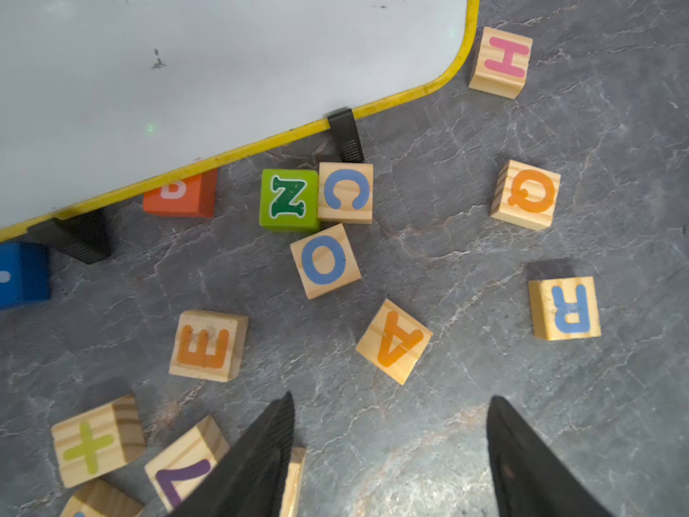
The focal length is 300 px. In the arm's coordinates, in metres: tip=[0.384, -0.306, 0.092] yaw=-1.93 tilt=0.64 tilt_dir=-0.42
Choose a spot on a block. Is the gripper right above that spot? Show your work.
Block: pixel (393, 342)
Going straight down, the gripper lands at: (375, 367)
Gap right in the picture ≈ 0.009 m
Gap up in the picture ≈ 0.015 m
Picture right, in the arm's axes = (cos(yaw), sin(yaw)) = (cos(-1.93), sin(-1.93)) = (-0.352, -0.936)
Picture up, in the arm's axes = (-sin(yaw), cos(yaw)) = (0.936, -0.352)
Move = gap right · picture right + gap up · picture up = 0.009 · (-0.352, -0.936) + 0.015 · (0.936, -0.352) = (0.011, -0.014) m
New position = tip + move = (0.384, -0.306) + (0.011, -0.014) = (0.395, -0.320) m
Distance to move = √(0.011² + (-0.014)²) = 0.018 m
Lined up (within 0.02 m)? 0.018 < 0.02, so yes
